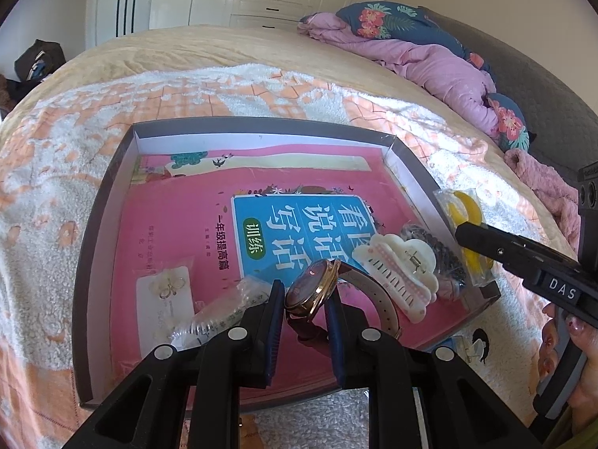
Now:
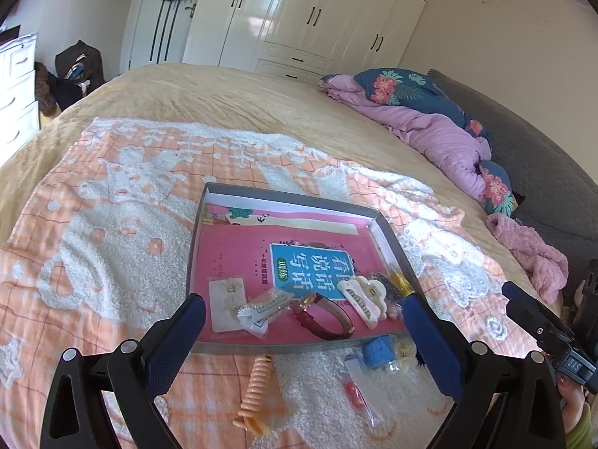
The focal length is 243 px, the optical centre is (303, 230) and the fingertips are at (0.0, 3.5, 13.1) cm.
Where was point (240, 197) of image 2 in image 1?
[186, 135]
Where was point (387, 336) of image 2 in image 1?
[450, 341]
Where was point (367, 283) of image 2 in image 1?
[404, 246]
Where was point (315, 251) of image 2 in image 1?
[309, 199]
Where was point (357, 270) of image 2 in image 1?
[380, 223]
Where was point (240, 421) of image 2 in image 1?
out of view
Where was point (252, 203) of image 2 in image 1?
[205, 141]
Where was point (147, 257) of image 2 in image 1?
[55, 253]
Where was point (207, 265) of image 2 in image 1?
[131, 251]
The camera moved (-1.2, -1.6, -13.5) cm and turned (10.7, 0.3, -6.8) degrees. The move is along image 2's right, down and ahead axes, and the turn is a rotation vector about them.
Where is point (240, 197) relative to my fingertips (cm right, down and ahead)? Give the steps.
In image 1: (186, 135)
Lens distortion: too large to triangulate
Depth by eye: about 35.0 cm
Right of the camera: about -9.3 cm
Down from the camera: about -4.9 cm
Offset = (right, down, depth) - fingertips = (-9.3, -4.9, 35.0) - (0.0, 3.5, 13.1) = (-9.3, -8.4, 21.9) cm
Would the fingertips close on that exact spot? no
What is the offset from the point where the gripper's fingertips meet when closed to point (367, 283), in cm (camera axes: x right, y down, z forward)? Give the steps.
In image 1: (404, 246)
Lens distortion: small
Corrected for the turn = (404, 246) rotated by (-10.7, -0.3, 6.8) degrees = (401, 305)
Shift in x = 401 - 367 = 34 px
Pixels from centre = 401 - 303 = 98 px
Depth = (focal length * move right - pixels from centre * move ahead) / shift = (243 * (-1.2) - 98 * (-13.5)) / 34 = (-291.6 - (-1323)) / 34 = 1031.4 / 34 = 30.3 cm
Right of the camera: about 8.4 cm
Down from the camera: about 6.9 cm
Offset = (right, down, depth) - fingertips = (8.4, 6.9, 30.3) - (0.0, 3.5, 13.1) = (8.4, 3.4, 17.2) cm
Would the fingertips close on that exact spot? no
